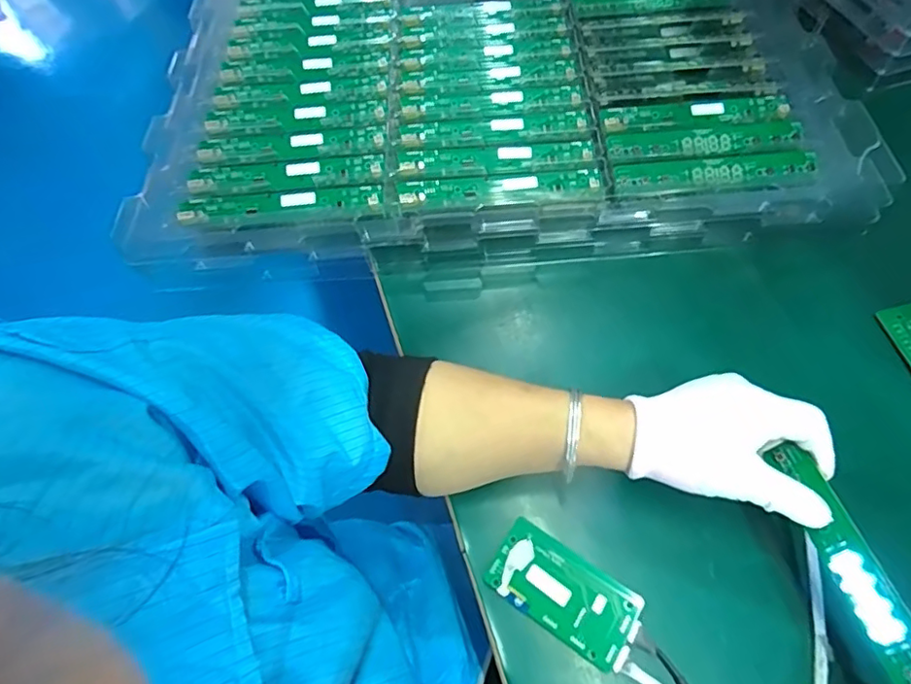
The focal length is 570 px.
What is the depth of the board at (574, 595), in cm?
37.6
